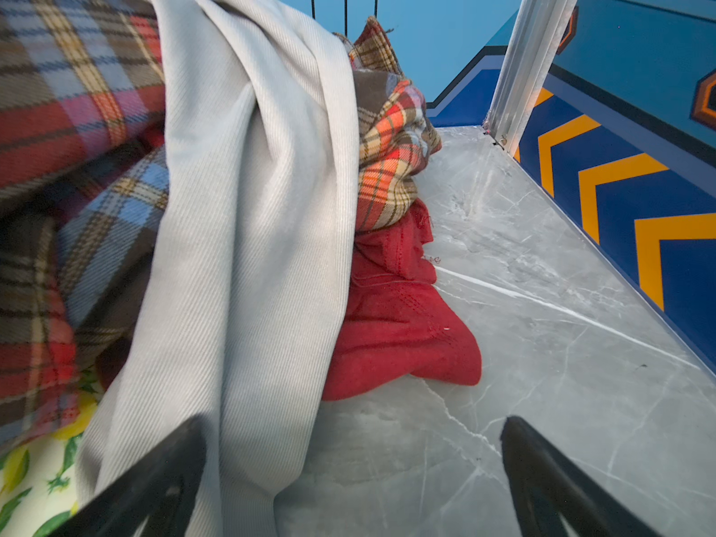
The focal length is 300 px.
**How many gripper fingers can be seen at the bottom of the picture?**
Two fingers

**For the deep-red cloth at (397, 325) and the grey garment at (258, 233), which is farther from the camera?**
the deep-red cloth

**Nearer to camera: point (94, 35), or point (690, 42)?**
point (94, 35)

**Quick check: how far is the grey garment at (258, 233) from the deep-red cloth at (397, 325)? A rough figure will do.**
approximately 10 cm

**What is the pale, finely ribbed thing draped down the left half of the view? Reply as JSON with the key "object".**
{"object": "cloth or garment"}

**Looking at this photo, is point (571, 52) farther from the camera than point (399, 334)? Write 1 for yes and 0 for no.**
1

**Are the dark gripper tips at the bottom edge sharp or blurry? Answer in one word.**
Blurry

